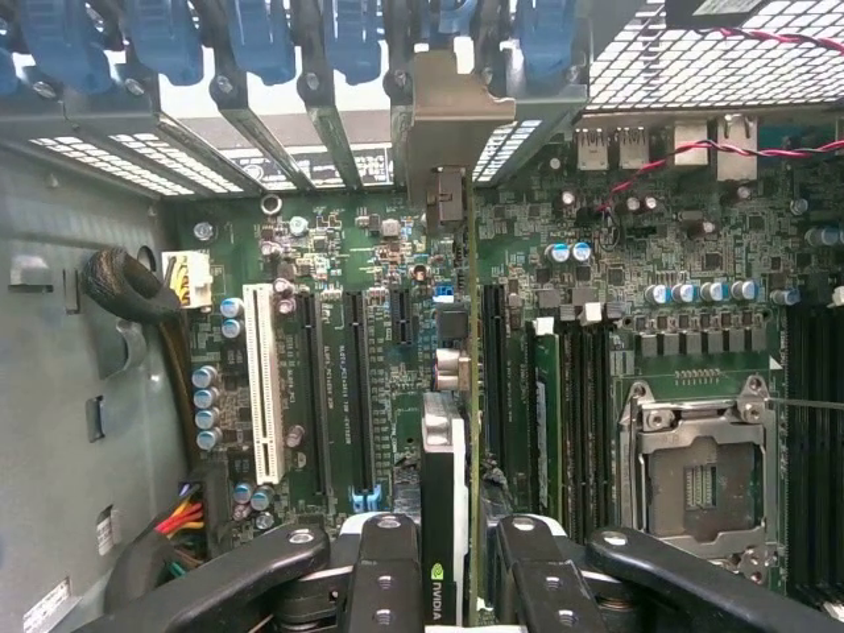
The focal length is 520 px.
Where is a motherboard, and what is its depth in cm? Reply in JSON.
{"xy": [634, 326], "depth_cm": 23.8}
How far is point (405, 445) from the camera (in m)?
0.238
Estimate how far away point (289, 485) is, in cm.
23.6
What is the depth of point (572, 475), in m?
0.240
